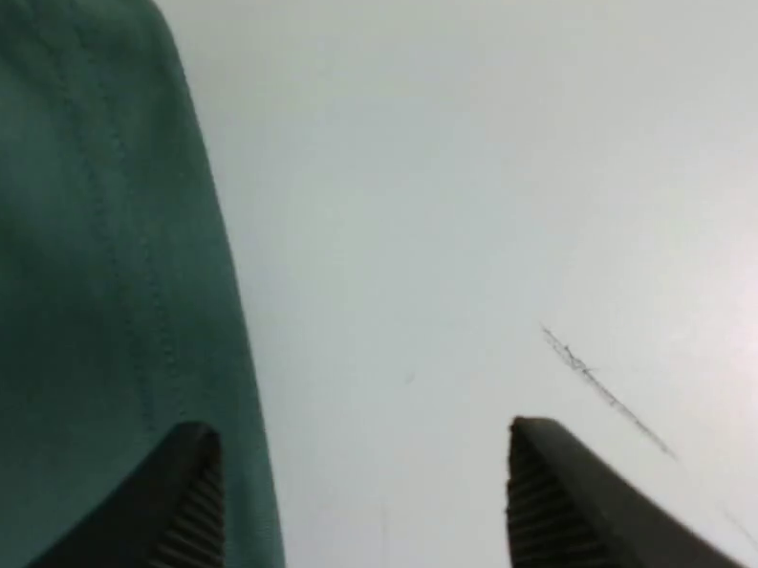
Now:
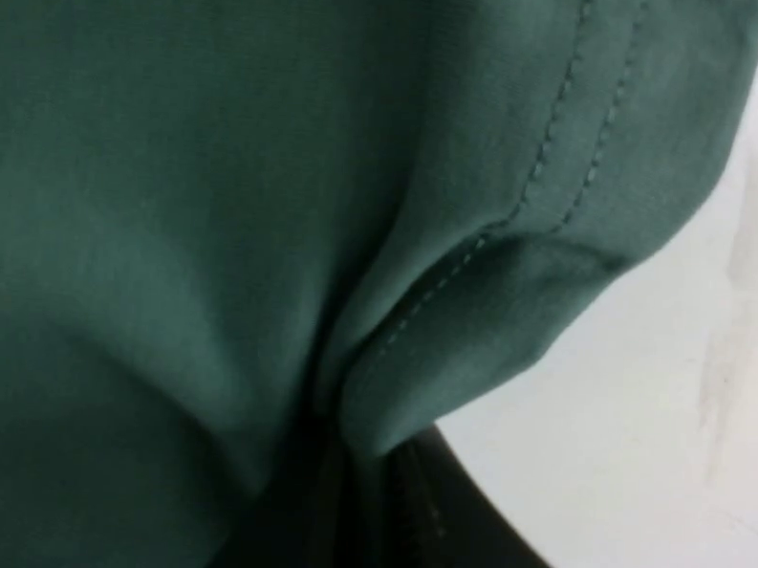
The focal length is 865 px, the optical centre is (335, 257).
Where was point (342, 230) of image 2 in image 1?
out of view
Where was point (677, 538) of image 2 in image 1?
out of view
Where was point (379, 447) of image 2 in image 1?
on the gripper
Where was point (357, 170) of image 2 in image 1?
out of view
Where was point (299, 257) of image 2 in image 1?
out of view
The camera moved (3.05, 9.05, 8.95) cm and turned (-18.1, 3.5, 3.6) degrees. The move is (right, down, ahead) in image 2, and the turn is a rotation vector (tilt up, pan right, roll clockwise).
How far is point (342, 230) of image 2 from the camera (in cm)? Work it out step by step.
Match in image 1: out of view, so can't triangulate
Depth by eye ≈ 11.9 cm
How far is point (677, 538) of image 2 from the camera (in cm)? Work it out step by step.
Match in image 1: out of view, so can't triangulate
Depth by eye ≈ 18.0 cm
